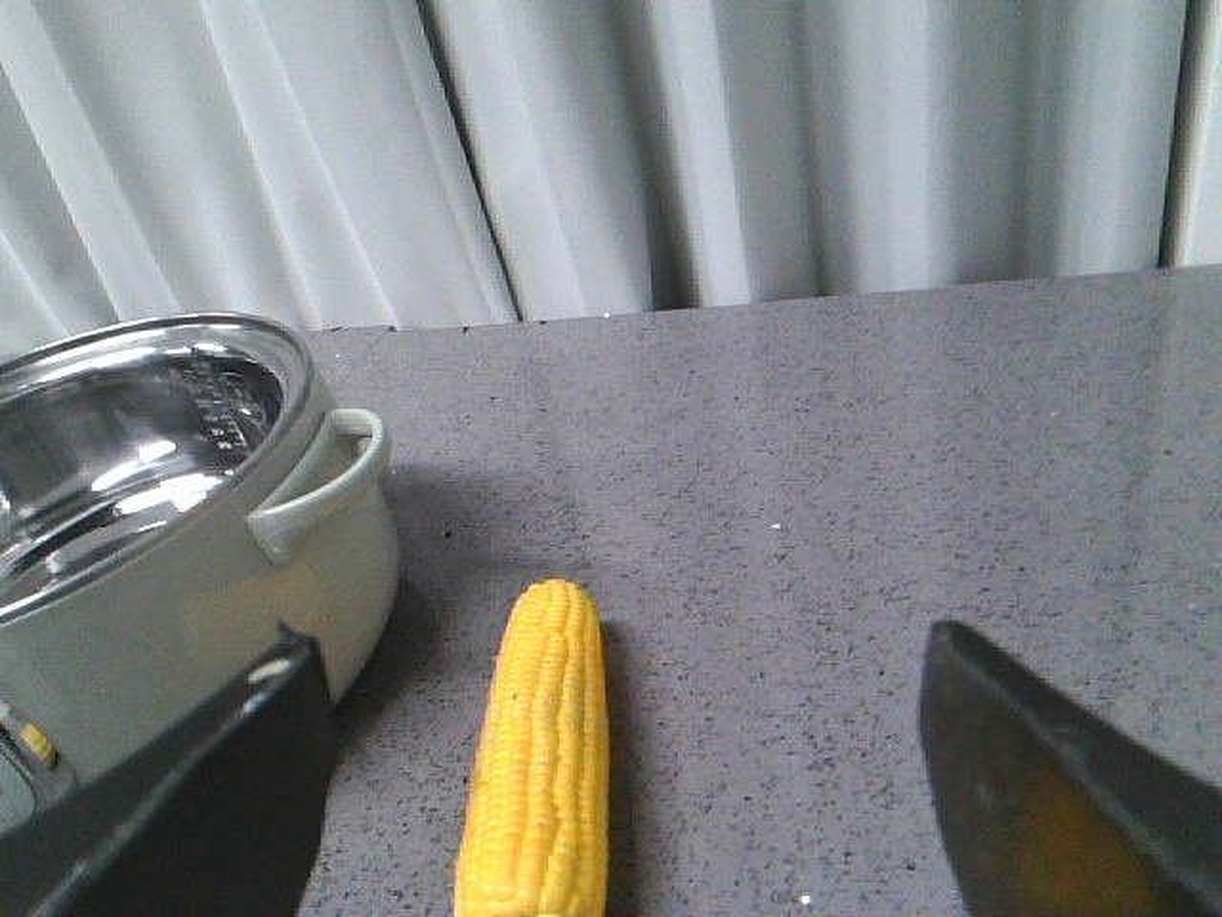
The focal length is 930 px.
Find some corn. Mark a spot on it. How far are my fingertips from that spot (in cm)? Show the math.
Where the fingertips would meet: at (624, 692), depth ≈ 11.7 cm
Corn: at (539, 755), depth ≈ 32.1 cm
Ahead = object depth − fingertip depth = 32.1 − 11.7 = 20.4 cm
Right of the fingertips ≈ -2.8 cm
Down from the fingertips ≈ 7.7 cm
Distance = √(ahead² + right² + down²) = √(20.4² + (-2.8)² + 7.7²) = 22.0 cm
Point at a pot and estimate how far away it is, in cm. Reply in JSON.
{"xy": [153, 535], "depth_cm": 32.2}
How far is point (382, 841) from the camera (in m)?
0.363
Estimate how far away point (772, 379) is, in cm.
58.6
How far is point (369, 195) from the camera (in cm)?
69.2
